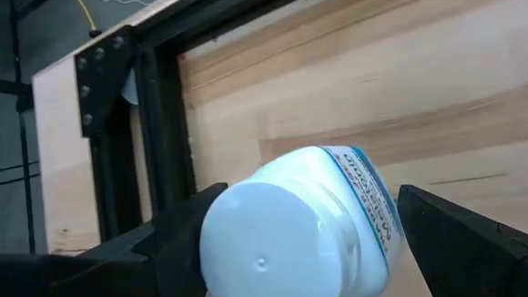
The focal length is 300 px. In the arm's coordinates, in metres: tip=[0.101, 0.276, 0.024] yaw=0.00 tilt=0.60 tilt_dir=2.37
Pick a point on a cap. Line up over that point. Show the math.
Cap: at (263, 245)
Spot straight below the gripper: (320, 198)
Gap right in the picture ≈ 0.004 m
Gap up in the picture ≈ -0.006 m
Picture right, in the arm's axes = (cos(yaw), sin(yaw)) = (cos(0.00), sin(0.00)) = (1.000, 0.000)
Picture up, in the arm's axes = (-sin(yaw), cos(yaw)) = (0.000, 1.000)
Move = gap right × picture right + gap up × picture up = 0.004 × (1.000, 0.000) + (-0.006) × (0.000, 1.000) = (0.004, -0.006) m
Goal = tip + move = (0.101, 0.276) + (0.004, -0.006) = (0.105, 0.270) m
Length of the move = √(0.004² + (-0.006)²) = 0.007 m
Lined up to begin with (within 0.02 m)? 0.007 < 0.02, so yes
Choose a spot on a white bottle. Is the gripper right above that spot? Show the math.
White bottle: at (300, 231)
Spot straight below the gripper: (320, 198)
Gap right in the picture ≈ 0.013 m (as if seen from straight overhead; perspective puts the point's pixel left of the landing spot)
Gap up in the picture ≈ -0.002 m
Picture right, in the arm's axes = (cos(yaw), sin(yaw)) = (cos(0.00), sin(0.00)) = (1.000, 0.000)
Picture up, in the arm's axes = (-sin(yaw), cos(yaw)) = (0.000, 1.000)
Move = gap right × picture right + gap up × picture up = 0.013 × (1.000, 0.000) + (-0.002) × (0.000, 1.000) = (0.013, -0.002) m
Goal = tip + move = (0.101, 0.276) + (0.013, -0.002) = (0.114, 0.274) m
Length of the move = √(0.013² + (-0.002)²) = 0.013 m
Lined up (within 0.02 m)? 0.013 < 0.02, so yes
